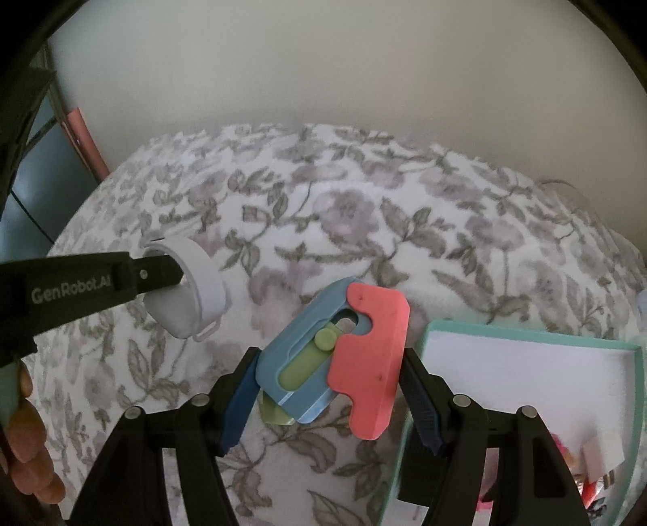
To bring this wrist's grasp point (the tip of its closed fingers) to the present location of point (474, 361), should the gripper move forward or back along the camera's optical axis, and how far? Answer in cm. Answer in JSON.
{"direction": "forward", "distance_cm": 1.9}

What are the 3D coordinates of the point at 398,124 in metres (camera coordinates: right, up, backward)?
(0.111, 0.255, -0.324)

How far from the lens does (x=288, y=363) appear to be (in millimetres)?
105

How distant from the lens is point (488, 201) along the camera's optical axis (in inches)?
9.05

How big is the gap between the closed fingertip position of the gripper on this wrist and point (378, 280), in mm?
80

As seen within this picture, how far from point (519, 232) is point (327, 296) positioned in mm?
231

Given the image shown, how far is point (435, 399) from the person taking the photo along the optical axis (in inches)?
2.79

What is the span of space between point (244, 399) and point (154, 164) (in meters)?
0.547

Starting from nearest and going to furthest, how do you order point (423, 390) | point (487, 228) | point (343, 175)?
1. point (423, 390)
2. point (487, 228)
3. point (343, 175)

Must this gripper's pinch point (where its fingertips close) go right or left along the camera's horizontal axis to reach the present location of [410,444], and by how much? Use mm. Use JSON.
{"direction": "right", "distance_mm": 44}

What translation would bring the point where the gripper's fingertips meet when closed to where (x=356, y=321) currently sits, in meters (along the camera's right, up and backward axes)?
(0.012, 0.020, 0.015)

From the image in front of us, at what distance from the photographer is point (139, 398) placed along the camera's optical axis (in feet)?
0.515

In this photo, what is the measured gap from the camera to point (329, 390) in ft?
0.327

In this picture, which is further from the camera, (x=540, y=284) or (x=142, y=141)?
(x=142, y=141)

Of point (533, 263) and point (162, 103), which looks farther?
point (162, 103)

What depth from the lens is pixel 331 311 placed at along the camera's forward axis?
0.372 ft

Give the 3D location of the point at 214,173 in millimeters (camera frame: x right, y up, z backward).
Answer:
(-166, 164, -312)

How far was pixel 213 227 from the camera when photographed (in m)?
0.248

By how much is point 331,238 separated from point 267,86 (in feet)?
1.197

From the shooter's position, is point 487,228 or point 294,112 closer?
point 487,228

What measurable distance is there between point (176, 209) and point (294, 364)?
0.960 ft

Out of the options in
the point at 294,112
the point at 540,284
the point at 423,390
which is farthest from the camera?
the point at 294,112

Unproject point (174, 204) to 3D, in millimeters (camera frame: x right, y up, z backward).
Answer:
(-215, 114, -288)

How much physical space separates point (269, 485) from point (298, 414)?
3.50 inches

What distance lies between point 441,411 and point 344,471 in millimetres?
104

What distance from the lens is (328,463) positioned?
0.430ft

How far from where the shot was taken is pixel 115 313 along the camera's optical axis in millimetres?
204
